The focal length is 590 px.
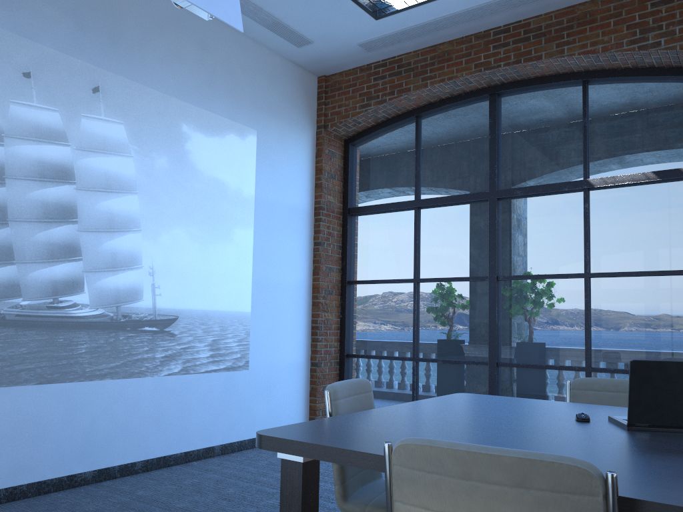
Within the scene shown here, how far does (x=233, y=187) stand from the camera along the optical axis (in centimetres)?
558

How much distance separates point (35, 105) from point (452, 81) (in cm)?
369

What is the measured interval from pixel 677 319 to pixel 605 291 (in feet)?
1.97

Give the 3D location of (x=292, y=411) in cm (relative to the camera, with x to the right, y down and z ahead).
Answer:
(-51, 138, 618)

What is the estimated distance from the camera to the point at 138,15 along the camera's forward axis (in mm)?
4779

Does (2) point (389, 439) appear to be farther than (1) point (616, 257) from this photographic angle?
No

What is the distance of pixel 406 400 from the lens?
247 inches

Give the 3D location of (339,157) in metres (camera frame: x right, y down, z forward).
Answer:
(-0.02, -1.42, 6.83)

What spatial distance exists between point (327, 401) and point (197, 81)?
365 cm

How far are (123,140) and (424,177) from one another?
311cm

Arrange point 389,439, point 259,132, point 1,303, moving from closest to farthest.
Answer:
point 389,439 → point 1,303 → point 259,132

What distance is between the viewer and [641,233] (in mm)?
5064

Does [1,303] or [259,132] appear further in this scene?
[259,132]

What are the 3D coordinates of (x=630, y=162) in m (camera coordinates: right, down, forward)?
(2.52, -1.02, 5.16)

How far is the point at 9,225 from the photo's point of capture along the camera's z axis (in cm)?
392

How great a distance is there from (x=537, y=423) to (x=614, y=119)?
12.5ft

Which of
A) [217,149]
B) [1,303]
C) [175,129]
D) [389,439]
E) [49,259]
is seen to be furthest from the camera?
[217,149]

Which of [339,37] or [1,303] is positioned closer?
[1,303]

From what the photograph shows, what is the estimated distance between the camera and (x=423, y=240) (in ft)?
20.6

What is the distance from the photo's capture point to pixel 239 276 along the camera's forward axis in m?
5.62

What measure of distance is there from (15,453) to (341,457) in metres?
3.02

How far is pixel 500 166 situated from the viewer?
19.2ft

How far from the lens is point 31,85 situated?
13.3 feet
